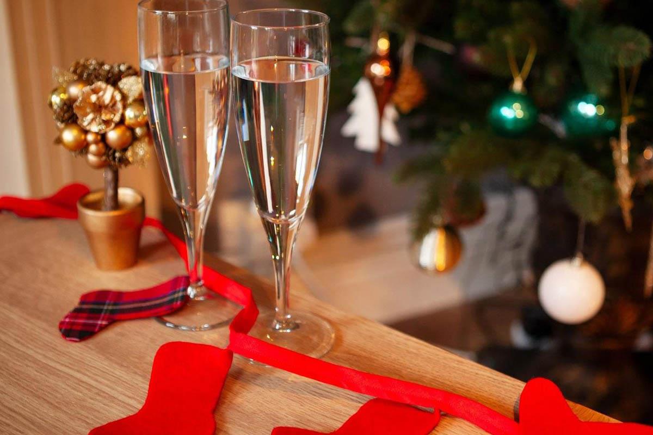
How wide do my fingers need to spread to hold the gold plant pot? A rough figure will do.
0.05 meters

Determine whether the gold plant pot or the gold glitter ornament seen at 623,172 is closer to the camera.
The gold plant pot

Please compute the straight-line distance between the champagne flute seen at 283,144 and the gold plant pot seen at 113,228. A rough figure will do.
0.21 meters

Depth check: which is nearer the camera, the white round bauble seen at 571,291 or the champagne flute seen at 283,144?
The champagne flute

